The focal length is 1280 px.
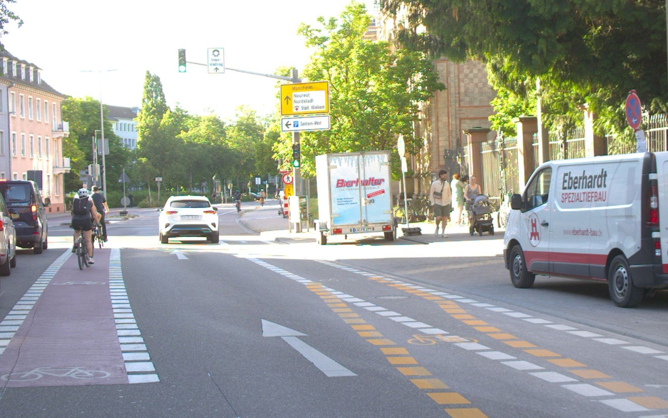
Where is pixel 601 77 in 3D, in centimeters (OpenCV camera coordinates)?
(597, -290, 2858)

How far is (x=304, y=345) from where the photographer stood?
13.0 meters

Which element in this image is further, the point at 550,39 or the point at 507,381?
the point at 550,39

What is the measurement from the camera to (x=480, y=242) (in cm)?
3248

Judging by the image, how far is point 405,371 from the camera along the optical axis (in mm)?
10927

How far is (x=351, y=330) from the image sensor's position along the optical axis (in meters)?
14.4

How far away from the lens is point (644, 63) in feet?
91.4

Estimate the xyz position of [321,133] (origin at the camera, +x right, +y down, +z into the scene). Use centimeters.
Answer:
(-45, -269, 4604)

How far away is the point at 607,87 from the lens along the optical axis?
31.2 meters

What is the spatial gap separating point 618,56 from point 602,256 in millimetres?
12174

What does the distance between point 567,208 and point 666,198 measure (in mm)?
2662

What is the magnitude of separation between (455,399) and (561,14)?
17856 millimetres

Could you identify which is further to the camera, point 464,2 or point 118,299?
point 464,2

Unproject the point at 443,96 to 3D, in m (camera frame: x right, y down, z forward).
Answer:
(3.97, -4.06, 46.62)

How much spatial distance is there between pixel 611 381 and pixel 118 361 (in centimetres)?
446

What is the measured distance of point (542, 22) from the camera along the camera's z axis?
1064 inches

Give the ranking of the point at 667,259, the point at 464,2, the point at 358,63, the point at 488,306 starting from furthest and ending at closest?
the point at 358,63, the point at 464,2, the point at 488,306, the point at 667,259

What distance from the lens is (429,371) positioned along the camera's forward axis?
1104 cm

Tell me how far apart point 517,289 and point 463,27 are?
863 centimetres

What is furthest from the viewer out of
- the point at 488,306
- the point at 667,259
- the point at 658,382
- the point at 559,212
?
the point at 559,212

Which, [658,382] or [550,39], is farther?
[550,39]

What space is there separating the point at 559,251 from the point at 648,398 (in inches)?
341

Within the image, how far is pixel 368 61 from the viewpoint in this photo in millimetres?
50319
